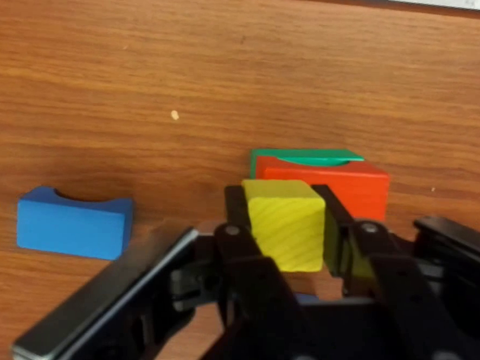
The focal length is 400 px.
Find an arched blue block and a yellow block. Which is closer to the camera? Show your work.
Arched blue block: at (69, 226), depth ≈ 22.4 cm
Yellow block: at (286, 205), depth ≈ 14.8 cm
Depths: 14.8 < 22.4
Closer to the camera: yellow block
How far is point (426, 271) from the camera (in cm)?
11.6
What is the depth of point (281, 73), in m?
0.233
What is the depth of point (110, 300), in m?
0.093
